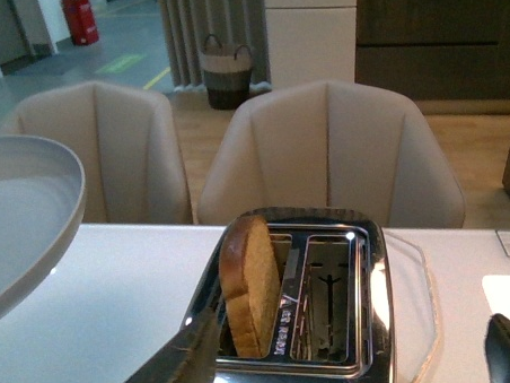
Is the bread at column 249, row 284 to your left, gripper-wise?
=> Yes
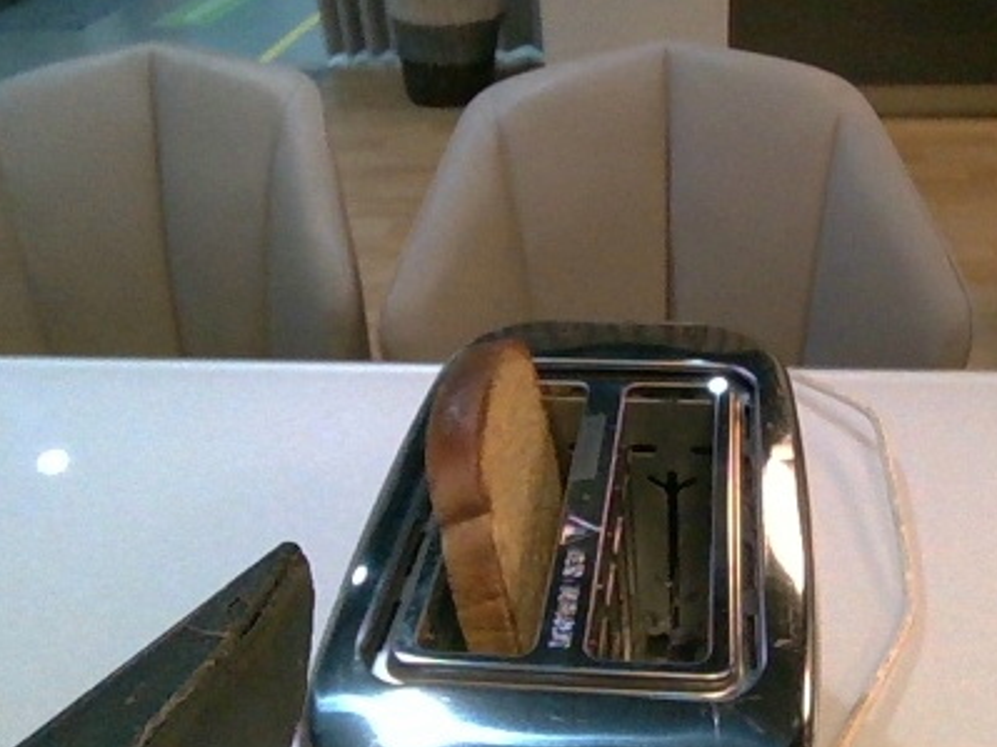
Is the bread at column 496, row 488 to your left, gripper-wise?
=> Yes
